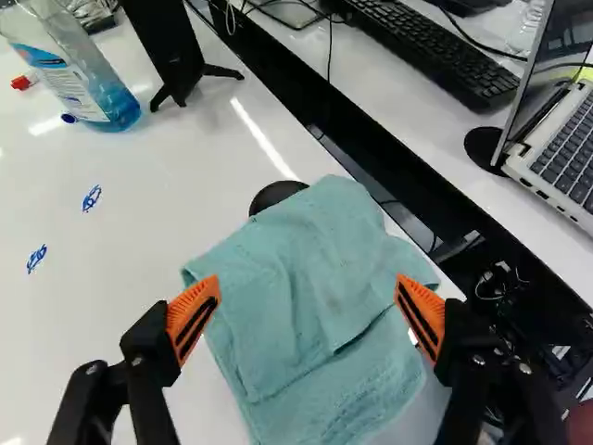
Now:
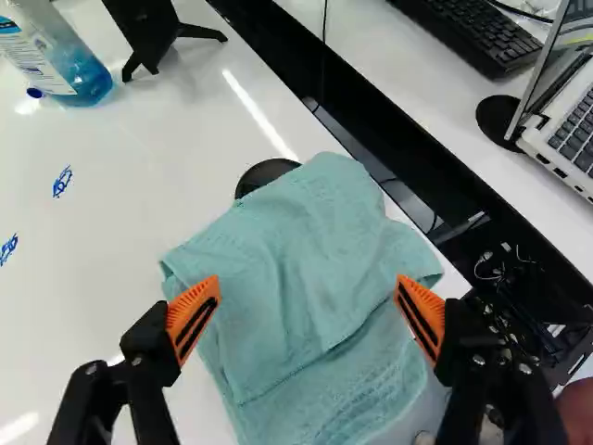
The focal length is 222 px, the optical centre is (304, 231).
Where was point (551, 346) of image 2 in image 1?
[557, 368]
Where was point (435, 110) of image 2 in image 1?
[428, 140]
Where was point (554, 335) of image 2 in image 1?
[559, 357]
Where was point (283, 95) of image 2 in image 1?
[292, 126]
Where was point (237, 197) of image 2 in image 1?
[251, 213]
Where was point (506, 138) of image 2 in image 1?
[492, 164]
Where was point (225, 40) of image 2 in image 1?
[242, 78]
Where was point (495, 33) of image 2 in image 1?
[479, 73]
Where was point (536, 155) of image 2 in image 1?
[520, 179]
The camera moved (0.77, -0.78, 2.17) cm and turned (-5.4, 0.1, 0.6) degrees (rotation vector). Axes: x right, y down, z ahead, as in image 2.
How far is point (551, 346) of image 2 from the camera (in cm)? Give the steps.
In image 1: (557, 368)
Lens distortion: too large to triangulate
Estimated depth ≈ 67.8 cm
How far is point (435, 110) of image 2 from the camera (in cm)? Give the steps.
In image 1: (428, 140)
Lens distortion: small
With the camera's turn undone = (428, 140) rotated by (5.4, -0.1, -0.6) degrees = (432, 113)
Parallax in x = 432 − 435 = -3 px, too small to triangulate
Estimated depth ≈ 26.7 cm
